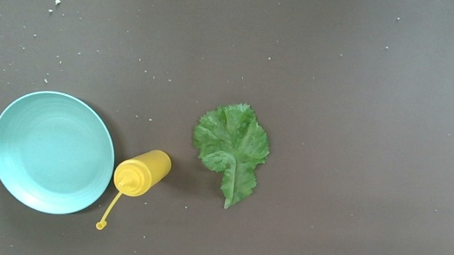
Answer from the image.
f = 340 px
Hauling the yellow squeeze bottle at (137,174) over to the lettuce leaf at (230,140), which side of the yellow squeeze bottle at (137,174) is the trailing side, right or left?
Options: left | right
left
Were this image turned on its side clockwise, would the lettuce leaf at (230,140) be shown above or below the yellow squeeze bottle at (137,174)?
Options: below | above
below
Which side of the image centre is crowded by the blue plate at (51,143), left or right?
Options: right | left
left
